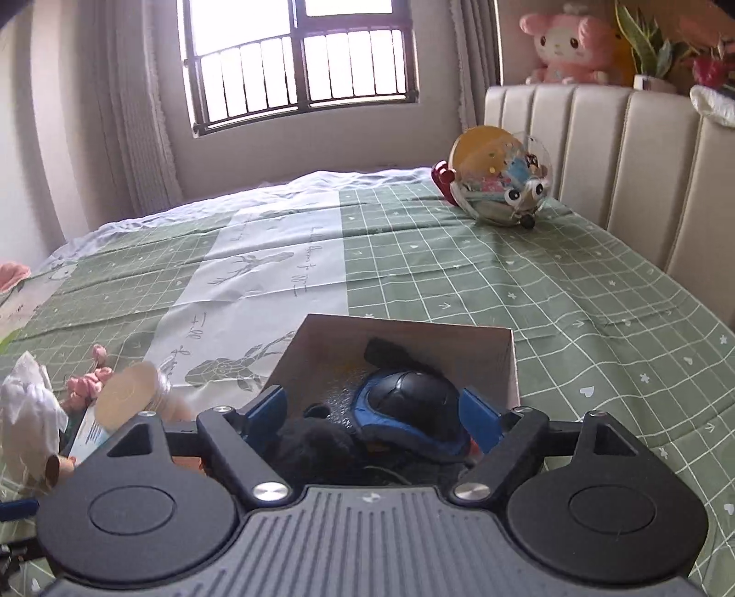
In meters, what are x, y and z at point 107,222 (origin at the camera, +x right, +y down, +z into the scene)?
(-1.642, -0.543, 1.605)

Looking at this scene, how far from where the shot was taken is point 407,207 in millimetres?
766

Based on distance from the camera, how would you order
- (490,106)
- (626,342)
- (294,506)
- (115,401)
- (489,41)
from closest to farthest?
(294,506)
(115,401)
(626,342)
(490,106)
(489,41)

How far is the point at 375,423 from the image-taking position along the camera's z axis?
22.3 cm

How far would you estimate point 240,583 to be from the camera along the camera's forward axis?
34 mm

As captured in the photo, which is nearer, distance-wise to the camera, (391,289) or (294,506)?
(294,506)

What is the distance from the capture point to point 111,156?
1.550m

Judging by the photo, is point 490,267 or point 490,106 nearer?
point 490,267

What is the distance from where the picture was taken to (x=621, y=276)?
1.491 feet

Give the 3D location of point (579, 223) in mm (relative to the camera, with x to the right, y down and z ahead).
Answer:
(443, -186, 622)

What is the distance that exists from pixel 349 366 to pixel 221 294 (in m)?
0.292

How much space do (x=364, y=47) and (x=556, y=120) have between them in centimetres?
151.0

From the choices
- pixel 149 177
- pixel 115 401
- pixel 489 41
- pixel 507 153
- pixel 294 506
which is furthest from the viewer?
pixel 149 177

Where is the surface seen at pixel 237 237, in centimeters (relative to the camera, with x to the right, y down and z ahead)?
(-30.6, -16.4, 72.4)

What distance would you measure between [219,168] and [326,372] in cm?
195.1

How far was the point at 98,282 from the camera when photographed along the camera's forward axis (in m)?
0.637

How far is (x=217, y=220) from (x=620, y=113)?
1005 millimetres

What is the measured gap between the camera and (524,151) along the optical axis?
54.2 centimetres

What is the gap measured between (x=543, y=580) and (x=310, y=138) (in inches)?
82.44

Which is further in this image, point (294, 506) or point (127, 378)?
point (127, 378)

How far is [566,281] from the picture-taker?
45.8 cm

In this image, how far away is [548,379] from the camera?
30.8 centimetres

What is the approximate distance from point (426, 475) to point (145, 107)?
2.255 m
